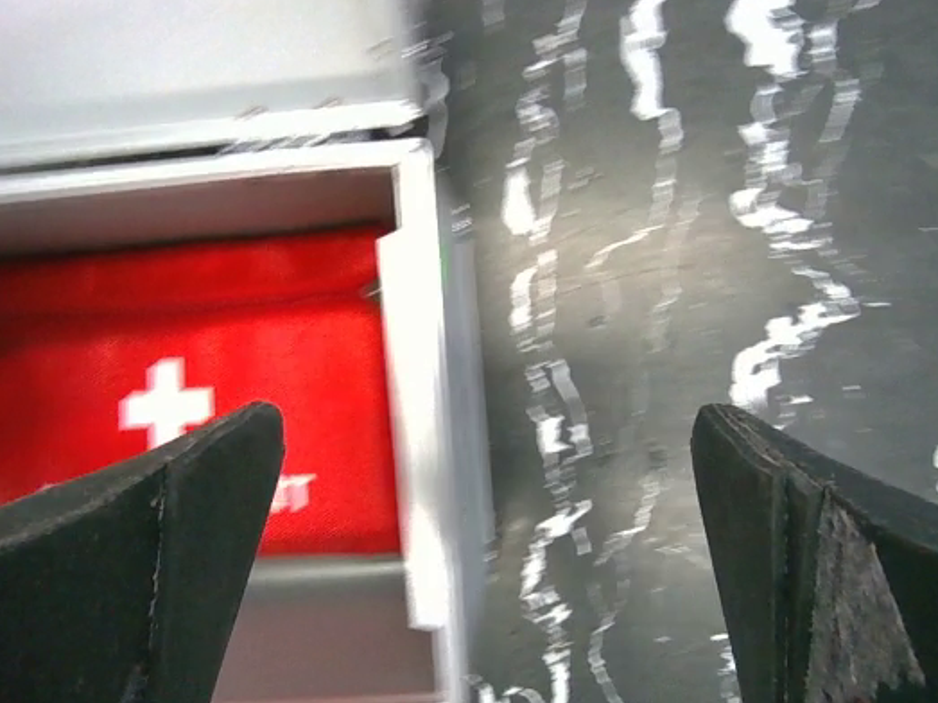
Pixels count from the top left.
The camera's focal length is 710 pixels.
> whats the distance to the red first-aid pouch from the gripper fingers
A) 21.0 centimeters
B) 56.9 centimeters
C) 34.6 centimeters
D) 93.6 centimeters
A
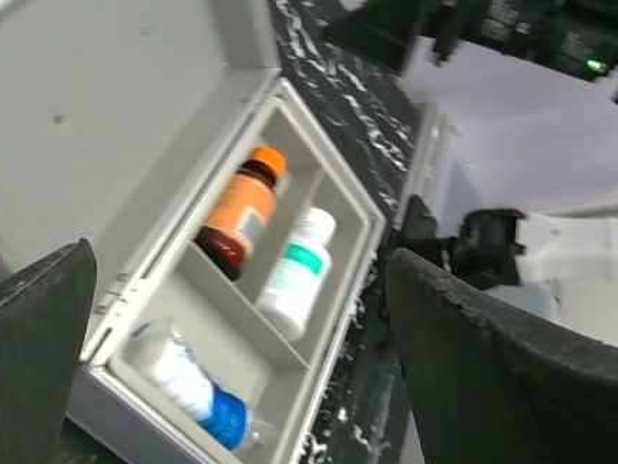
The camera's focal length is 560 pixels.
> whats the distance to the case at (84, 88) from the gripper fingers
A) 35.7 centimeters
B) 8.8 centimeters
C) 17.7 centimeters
C
